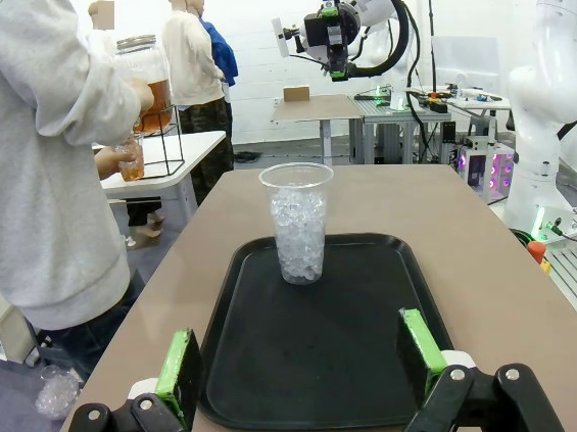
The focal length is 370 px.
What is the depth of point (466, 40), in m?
2.105
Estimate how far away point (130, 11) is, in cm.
348.6
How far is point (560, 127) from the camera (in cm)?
65.2
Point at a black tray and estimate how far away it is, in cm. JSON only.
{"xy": [301, 357], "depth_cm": 37.6}
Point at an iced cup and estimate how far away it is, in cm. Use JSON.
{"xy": [296, 186], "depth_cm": 42.0}
